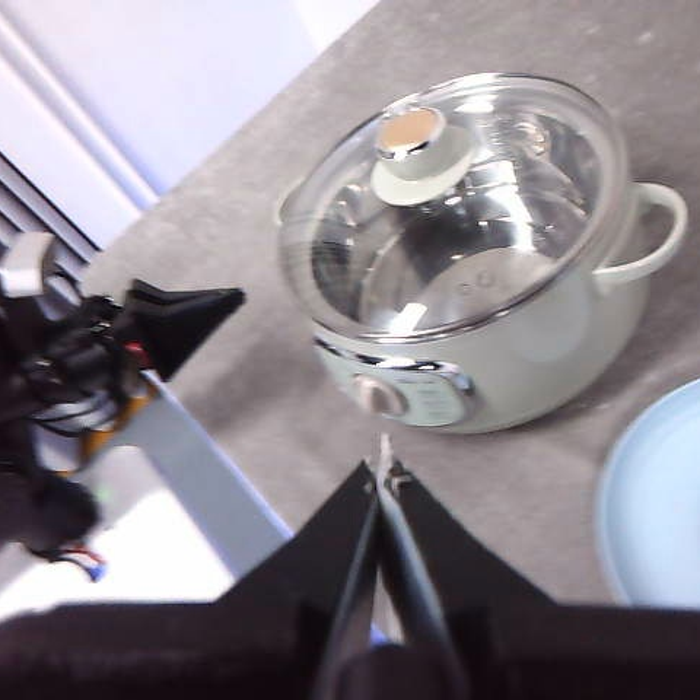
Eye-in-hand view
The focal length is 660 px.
<question>Can you tell me which is farther away, the plate or the steamer?</question>
<answer>Looks like the steamer.</answer>
<question>Edge to edge, how wide is the steamer? No need to be exact.</question>
<answer>24 cm, roughly.</answer>
